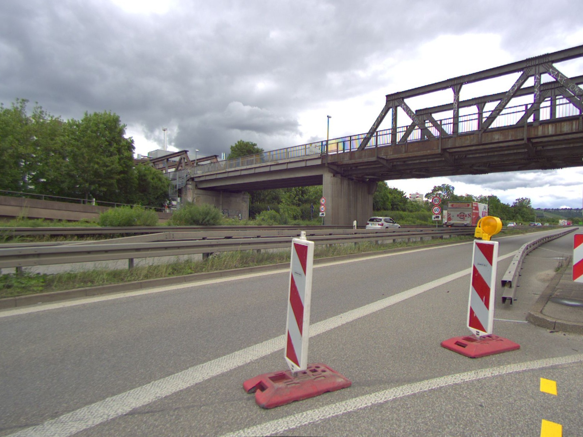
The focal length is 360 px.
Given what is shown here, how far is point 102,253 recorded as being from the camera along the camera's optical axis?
7089 mm

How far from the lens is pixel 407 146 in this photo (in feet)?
87.1

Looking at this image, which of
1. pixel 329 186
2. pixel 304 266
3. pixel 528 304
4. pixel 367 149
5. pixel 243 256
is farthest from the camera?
pixel 329 186

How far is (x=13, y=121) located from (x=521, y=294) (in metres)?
48.1

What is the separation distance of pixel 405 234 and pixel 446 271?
359 inches

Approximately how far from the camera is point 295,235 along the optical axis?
11912mm

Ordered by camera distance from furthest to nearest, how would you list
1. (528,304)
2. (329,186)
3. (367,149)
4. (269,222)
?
1. (329,186)
2. (367,149)
3. (269,222)
4. (528,304)

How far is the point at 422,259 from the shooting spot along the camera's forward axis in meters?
13.0

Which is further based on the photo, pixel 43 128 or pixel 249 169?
pixel 43 128

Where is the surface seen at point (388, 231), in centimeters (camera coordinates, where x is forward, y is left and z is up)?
(1751, -472, -63)

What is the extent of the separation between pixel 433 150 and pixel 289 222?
11877 mm

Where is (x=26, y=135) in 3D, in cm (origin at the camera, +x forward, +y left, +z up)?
(3594, 2675, 805)

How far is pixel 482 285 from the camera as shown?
4.27 m

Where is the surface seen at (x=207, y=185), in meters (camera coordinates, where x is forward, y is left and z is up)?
(51.08, 11.99, 4.53)

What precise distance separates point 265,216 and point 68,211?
14.4 m

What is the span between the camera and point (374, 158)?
2874 cm

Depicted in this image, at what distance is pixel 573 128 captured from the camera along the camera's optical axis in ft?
65.2

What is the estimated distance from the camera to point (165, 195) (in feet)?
168

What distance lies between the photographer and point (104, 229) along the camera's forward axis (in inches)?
655

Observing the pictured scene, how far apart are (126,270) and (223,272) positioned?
7.30 ft

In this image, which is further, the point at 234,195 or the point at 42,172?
the point at 234,195

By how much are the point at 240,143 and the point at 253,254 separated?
52.5 metres

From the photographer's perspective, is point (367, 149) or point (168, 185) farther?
point (168, 185)
